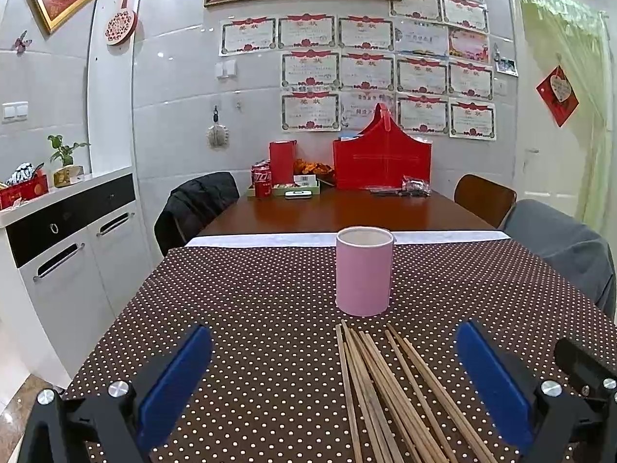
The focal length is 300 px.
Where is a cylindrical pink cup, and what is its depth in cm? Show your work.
Location: (364, 249)
Edges: (365, 226), (365, 316)
Apparent span = 316 − 226 = 90 px
Actual span ≈ 12.7 cm
Distance = focal length × actual span / apparent span = 300 × 12.7 / 90 = 42.3 cm
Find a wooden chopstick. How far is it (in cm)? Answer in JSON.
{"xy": [342, 357], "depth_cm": 32.4}
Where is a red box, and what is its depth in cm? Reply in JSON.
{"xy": [372, 160], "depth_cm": 123.4}
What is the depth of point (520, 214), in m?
0.813
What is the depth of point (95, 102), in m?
1.146
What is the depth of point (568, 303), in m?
0.390
